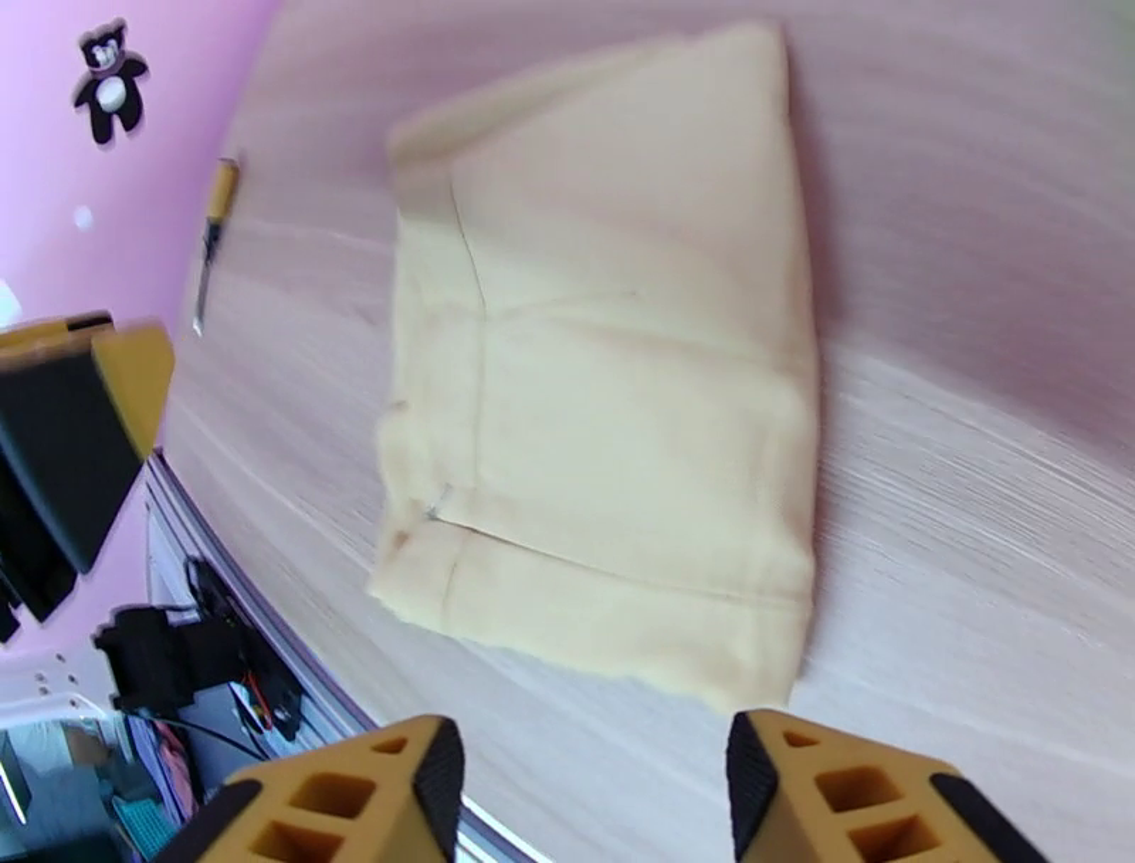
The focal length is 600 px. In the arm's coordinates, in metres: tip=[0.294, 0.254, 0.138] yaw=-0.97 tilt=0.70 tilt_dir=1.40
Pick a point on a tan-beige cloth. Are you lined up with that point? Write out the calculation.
Tan-beige cloth: at (612, 382)
Where the gripper would land if lowered straight down: (779, 588)
Gap right in the image ≈ -0.064 m
Gap up in the image ≈ 0.072 m
Image right, in the arm's axes = (cos(yaw), sin(yaw)) = (cos(-0.97), sin(-0.97)) = (0.565, -0.825)
Image up, in the arm's axes = (-sin(yaw), cos(yaw)) = (0.825, 0.565)
Move = gap right × image right + gap up × image up = -0.064 × (0.565, -0.825) + 0.072 × (0.825, 0.565) = (0.023, 0.093) m
Target = tip + move = (0.294, 0.254) + (0.023, 0.093) = (0.317, 0.347) m
Length of the move = √(0.023² + 0.093²) = 0.096 m
Lined up (within 0.02 m)? 0.096 ≥ 0.02, so no
